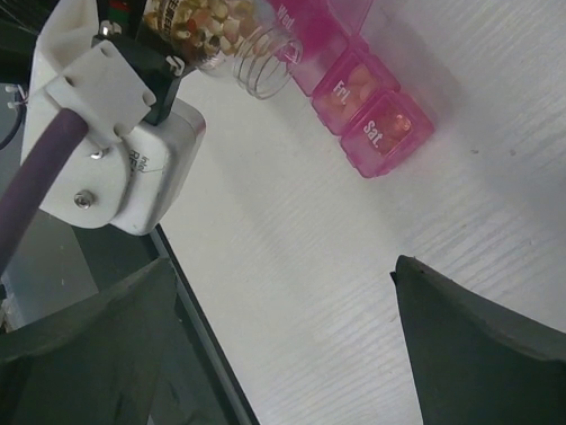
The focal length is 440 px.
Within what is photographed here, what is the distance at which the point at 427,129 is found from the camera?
210 millimetres

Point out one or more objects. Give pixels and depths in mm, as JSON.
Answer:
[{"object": "strip", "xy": [373, 112], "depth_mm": 215}]

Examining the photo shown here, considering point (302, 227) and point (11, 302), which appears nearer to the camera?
point (302, 227)

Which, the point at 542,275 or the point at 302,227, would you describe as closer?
the point at 542,275

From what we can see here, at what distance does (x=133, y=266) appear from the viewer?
44.8 centimetres

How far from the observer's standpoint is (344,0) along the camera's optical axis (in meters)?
0.215

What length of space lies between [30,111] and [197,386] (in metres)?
0.338

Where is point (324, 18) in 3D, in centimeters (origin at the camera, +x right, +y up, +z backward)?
(2.2, 10.1, -22.9)

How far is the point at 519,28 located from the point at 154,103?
6.28 inches

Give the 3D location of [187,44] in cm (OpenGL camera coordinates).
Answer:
(-4.8, 8.5, -22.3)

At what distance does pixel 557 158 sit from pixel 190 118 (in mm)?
152

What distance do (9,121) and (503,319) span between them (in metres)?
0.744

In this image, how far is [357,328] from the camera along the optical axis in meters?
0.266

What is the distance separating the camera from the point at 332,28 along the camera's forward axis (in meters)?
0.227

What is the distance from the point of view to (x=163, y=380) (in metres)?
0.438

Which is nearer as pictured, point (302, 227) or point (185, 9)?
point (185, 9)

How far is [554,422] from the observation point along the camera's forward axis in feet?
0.201

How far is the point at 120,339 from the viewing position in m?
0.102
